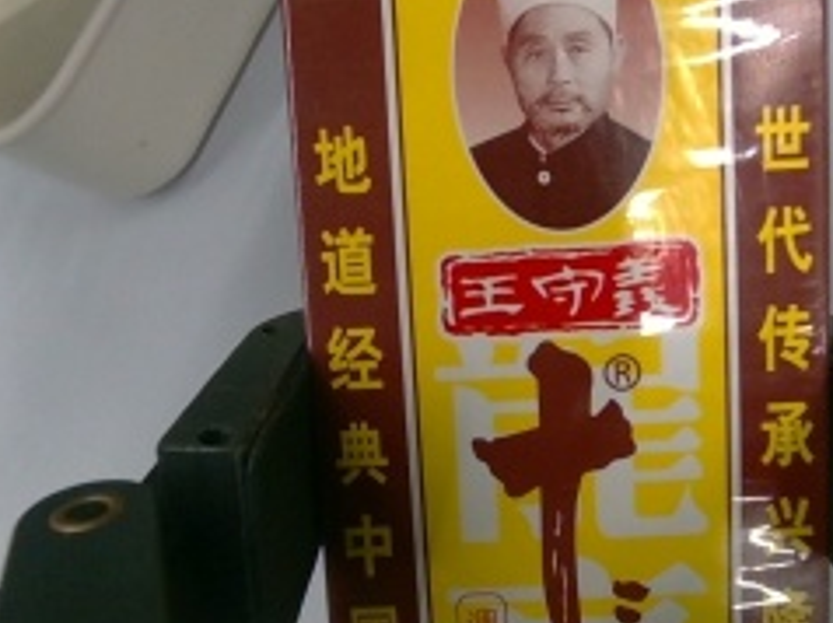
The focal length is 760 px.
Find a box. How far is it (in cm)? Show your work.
Position in the image: (558, 54)
Edge pixels: (309, 318), (827, 318)
Span in the image = 827 − 309 = 518 px
Actual span ≈ 5.2 cm
Distance = focal length × actual span / span in the image = 760 × 5.2 / 518 = 7.6 cm
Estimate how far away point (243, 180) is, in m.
0.203
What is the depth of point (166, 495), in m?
0.064
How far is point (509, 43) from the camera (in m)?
0.073
